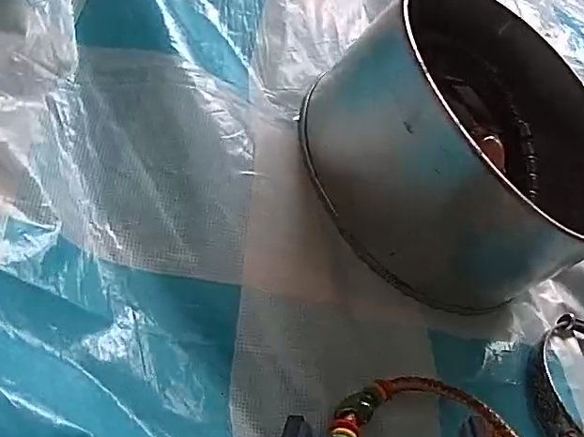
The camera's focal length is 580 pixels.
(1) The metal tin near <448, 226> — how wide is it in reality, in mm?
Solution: Side to side, the width of the metal tin near <448, 226> is about 83 millimeters.
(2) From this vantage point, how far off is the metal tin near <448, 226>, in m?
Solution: From the viewpoint of this photo, the metal tin near <448, 226> is 0.143 meters away.
